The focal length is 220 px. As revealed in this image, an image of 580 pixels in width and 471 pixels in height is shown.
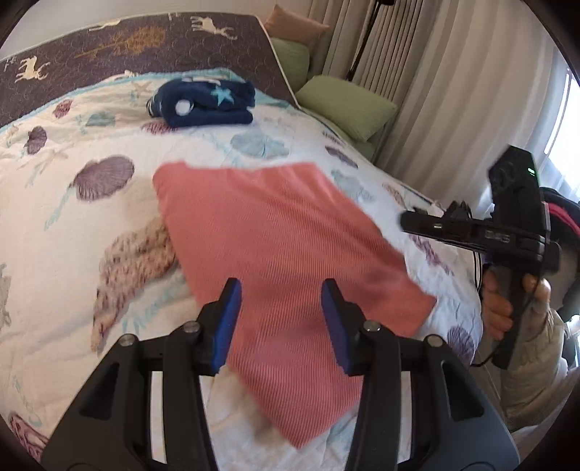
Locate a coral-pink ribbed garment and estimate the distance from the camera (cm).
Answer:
[283, 239], 18.7 cm

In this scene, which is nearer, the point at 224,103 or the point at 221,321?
the point at 221,321

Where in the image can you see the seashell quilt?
(65,217)

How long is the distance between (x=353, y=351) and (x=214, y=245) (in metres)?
0.132

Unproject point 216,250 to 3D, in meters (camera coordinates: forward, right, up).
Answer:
(0.167, -0.050, -0.017)

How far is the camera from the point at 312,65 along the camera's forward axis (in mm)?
1214

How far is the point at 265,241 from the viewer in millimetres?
181

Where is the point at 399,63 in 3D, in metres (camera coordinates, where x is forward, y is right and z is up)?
(0.791, 0.616, 0.857)

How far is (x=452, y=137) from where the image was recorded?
0.788m

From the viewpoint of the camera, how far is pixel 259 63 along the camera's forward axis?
0.871 m

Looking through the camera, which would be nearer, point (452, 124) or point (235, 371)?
point (235, 371)

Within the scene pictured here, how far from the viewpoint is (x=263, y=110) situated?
633 mm

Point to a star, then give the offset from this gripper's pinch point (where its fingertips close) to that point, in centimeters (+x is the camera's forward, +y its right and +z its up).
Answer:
[223, 95], offset (24.0, -11.2, 29.5)

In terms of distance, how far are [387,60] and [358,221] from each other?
1182 millimetres

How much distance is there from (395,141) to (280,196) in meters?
1.142

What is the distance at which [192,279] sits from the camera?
0.519 feet

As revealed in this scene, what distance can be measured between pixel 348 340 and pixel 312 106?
120.5cm

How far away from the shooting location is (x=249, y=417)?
0.106m

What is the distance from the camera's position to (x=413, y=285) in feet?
0.630

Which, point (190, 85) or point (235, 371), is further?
point (190, 85)

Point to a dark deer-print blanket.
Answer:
[127, 44]
